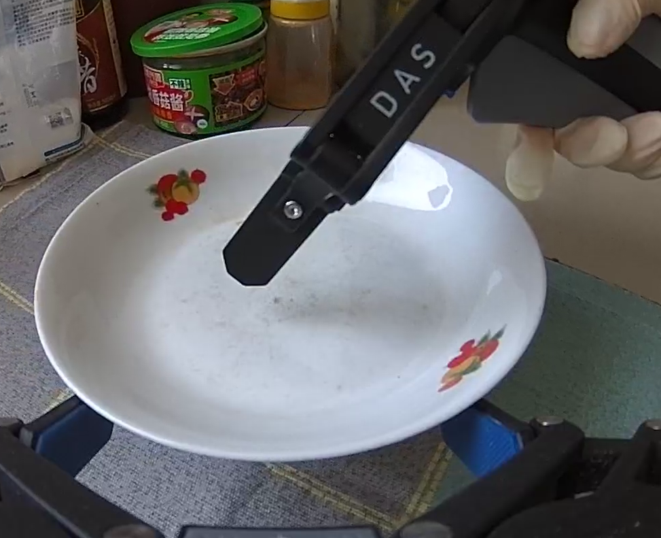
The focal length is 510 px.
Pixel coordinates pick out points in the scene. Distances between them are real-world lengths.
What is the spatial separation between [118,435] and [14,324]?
0.319ft

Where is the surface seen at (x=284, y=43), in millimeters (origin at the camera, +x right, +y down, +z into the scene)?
(-34, -180, 375)

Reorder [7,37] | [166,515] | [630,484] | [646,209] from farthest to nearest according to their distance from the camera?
[646,209]
[7,37]
[166,515]
[630,484]

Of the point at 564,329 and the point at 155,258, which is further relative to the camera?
the point at 564,329

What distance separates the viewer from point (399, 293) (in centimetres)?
18.5

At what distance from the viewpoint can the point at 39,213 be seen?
0.300 metres

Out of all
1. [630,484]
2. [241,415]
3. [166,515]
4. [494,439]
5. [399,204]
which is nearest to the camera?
[630,484]

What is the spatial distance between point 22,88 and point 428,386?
333 mm

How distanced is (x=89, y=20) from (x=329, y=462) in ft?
1.136

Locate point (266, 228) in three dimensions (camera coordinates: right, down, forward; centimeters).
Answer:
(-1.9, -1.2, 15.2)

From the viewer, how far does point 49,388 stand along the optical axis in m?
0.209

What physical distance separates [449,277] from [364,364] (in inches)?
2.01

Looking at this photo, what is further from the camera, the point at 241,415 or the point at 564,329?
the point at 564,329

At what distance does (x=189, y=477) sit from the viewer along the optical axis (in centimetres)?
18.7

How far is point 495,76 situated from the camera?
0.164m

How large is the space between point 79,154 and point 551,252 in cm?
34.4

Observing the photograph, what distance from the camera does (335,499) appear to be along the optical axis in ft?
0.606

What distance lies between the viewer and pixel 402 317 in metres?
0.175

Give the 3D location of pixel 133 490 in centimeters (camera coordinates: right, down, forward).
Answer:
(-7.8, 9.0, 18.0)

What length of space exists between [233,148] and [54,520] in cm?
19.0

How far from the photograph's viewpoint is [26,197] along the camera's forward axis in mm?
310

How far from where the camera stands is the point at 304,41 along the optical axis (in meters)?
0.373

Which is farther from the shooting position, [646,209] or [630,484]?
[646,209]
